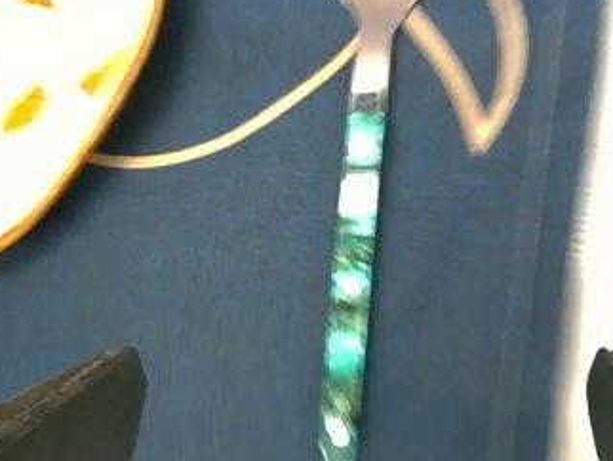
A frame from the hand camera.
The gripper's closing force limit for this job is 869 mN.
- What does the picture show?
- A close view from a gripper of a green-handled metal utensil lying on a dark blue cloth beside a light dish.
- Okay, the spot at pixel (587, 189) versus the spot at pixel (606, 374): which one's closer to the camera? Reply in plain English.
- Pretty sure it's the spot at pixel (606, 374).
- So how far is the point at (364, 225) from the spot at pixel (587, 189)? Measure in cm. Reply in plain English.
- ~7.2 centimeters
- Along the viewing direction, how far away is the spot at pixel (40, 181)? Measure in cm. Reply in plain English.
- I'd estimate 27.3 centimeters.
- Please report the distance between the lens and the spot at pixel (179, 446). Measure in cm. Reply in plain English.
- Looks like 26.5 centimeters.
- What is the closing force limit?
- 869 mN
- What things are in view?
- A metal utensil with a green patterned handle, part of a white dish with a brown rim and orange-yellow marks, a dark blue cloth with tan lines, and two dark gripper tips.
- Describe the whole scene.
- A utensil with a shiny green handle lies on a dark blue cloth decorated with tan curving lines. Part of a white dish with a brown rim shows at the upper left, and a pale surface runs along the right side. Two dark gripper tips reach in from the lower left and right edges.
